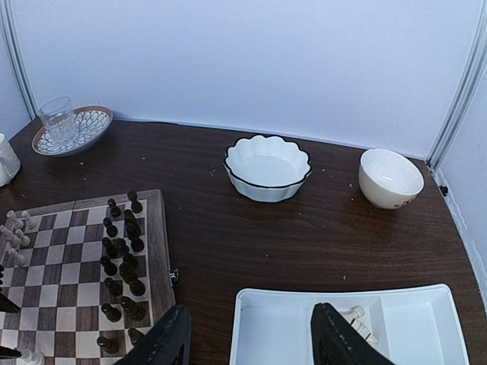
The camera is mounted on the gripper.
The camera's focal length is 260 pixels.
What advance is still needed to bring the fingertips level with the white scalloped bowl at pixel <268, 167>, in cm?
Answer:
35.9 centimetres
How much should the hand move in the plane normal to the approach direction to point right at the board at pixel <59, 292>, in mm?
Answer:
Left 226 millimetres; down 128 millimetres
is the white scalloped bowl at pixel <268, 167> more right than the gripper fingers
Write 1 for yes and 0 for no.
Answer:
1
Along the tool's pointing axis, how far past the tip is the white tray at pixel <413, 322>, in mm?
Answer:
91 millimetres
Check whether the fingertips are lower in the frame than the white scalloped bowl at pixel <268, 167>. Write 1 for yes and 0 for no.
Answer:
1
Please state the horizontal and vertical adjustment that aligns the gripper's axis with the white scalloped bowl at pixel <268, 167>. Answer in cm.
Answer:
Right 3.3 centimetres; down 7.3 centimetres
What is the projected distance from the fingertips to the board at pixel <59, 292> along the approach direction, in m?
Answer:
0.095 metres
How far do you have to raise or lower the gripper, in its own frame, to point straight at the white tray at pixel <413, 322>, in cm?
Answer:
Down 17.7 centimetres
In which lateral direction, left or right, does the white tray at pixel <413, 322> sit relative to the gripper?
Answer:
Right
